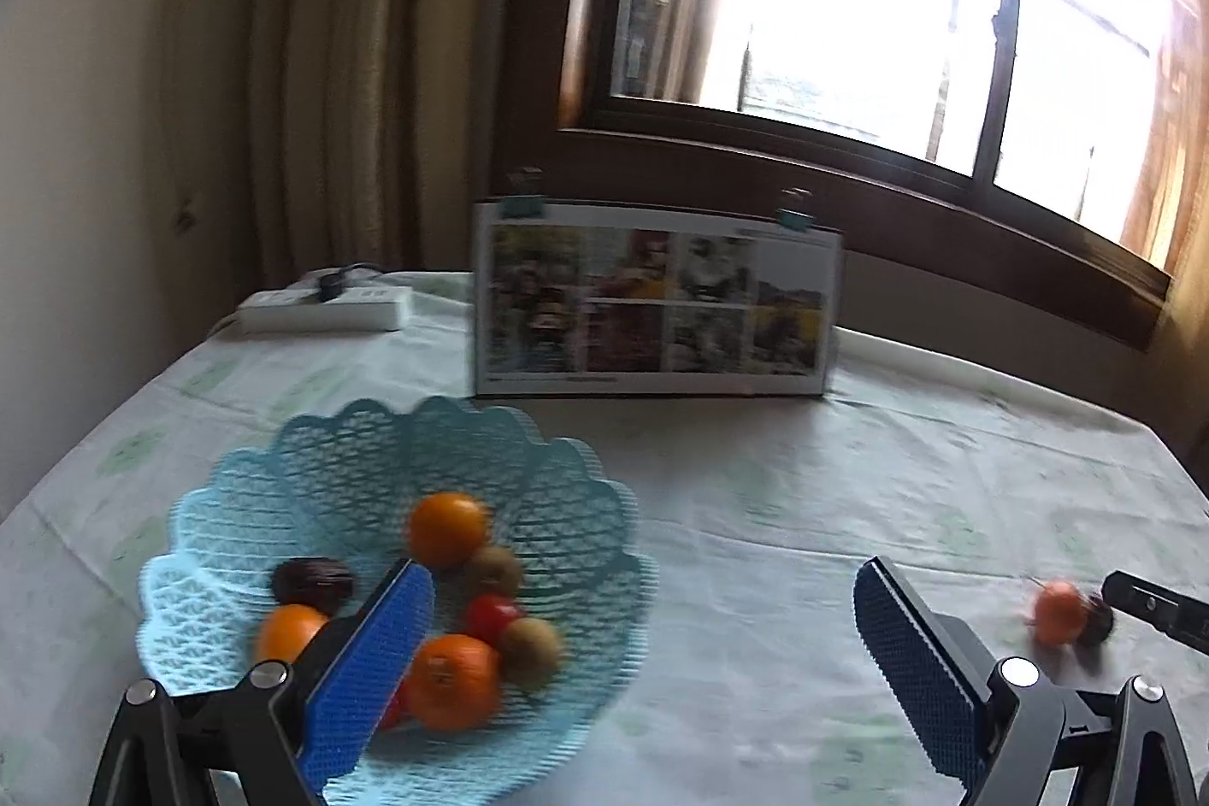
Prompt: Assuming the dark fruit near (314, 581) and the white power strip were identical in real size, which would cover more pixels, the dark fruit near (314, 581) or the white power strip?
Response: The dark fruit.

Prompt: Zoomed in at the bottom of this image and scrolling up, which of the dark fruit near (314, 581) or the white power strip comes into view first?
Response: The dark fruit.

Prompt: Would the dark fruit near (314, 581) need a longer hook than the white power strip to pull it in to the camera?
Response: No.

